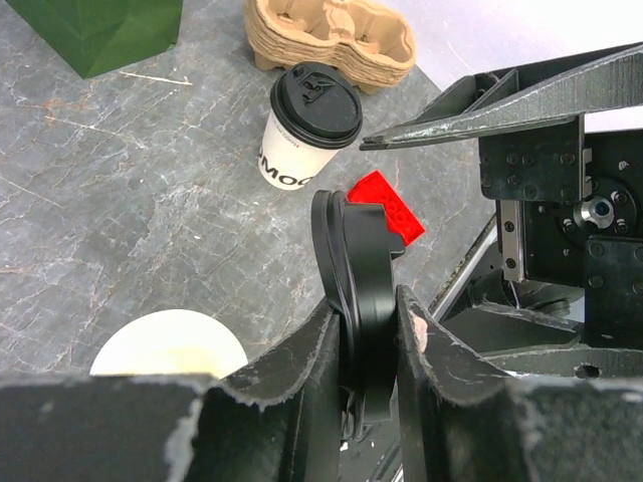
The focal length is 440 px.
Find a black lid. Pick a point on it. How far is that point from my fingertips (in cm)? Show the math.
Where the fingertips would meet: at (369, 296), depth ≈ 14.9 cm
Black lid: at (316, 105), depth ≈ 39.5 cm
Ahead = object depth - fingertip depth = 39.5 - 14.9 = 24.6 cm
Right of the fingertips ≈ -5.1 cm
Down from the fingertips ≈ -14.3 cm
Distance = sqrt(ahead^2 + right^2 + down^2) = sqrt(24.6^2 + (-5.1)^2 + (-14.3)^2) = 28.9 cm
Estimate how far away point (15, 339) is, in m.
0.317
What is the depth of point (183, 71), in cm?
48.2
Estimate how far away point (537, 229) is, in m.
0.223
